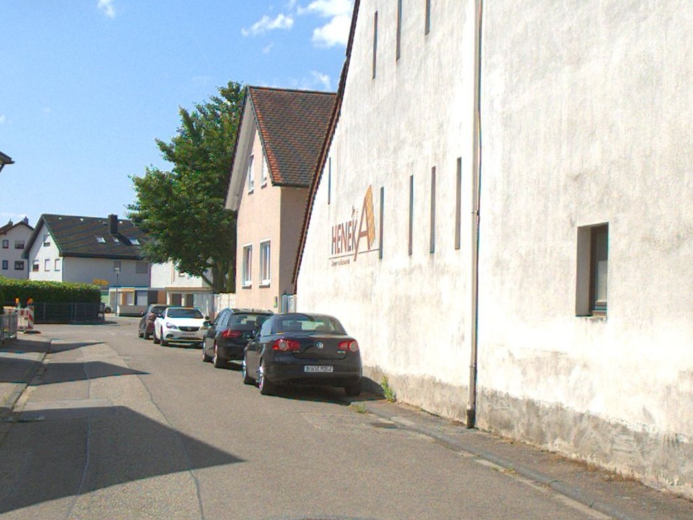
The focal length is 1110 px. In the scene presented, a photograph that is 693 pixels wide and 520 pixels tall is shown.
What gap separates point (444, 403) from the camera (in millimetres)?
16067

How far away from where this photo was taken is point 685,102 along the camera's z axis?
9.72 metres

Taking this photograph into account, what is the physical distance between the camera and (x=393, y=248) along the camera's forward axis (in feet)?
63.0

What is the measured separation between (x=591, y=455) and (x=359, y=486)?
306 cm

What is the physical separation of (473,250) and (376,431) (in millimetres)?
2666

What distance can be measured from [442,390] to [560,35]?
18.8 feet

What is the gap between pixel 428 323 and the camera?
55.6 feet

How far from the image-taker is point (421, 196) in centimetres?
1751

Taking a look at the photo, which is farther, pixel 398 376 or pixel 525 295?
pixel 398 376

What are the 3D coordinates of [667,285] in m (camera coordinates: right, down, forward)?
(2.84, 0.21, 9.89)

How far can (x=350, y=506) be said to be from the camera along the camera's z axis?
8304 mm

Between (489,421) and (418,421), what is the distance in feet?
4.66

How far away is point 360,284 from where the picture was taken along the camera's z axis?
21.6 meters

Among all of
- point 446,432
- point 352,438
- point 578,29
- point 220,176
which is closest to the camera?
point 578,29

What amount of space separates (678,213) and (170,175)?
43271mm

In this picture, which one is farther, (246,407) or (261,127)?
(261,127)

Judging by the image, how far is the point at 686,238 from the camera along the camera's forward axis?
9590 mm

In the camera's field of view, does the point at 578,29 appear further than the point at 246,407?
No

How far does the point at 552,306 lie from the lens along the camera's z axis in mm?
12306

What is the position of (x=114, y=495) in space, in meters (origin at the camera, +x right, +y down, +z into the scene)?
(-1.87, 1.80, 8.80)

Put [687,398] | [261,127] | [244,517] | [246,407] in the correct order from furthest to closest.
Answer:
[261,127] → [246,407] → [687,398] → [244,517]

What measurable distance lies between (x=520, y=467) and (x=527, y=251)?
109 inches

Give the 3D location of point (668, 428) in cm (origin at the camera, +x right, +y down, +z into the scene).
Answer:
(283, 141, 975)
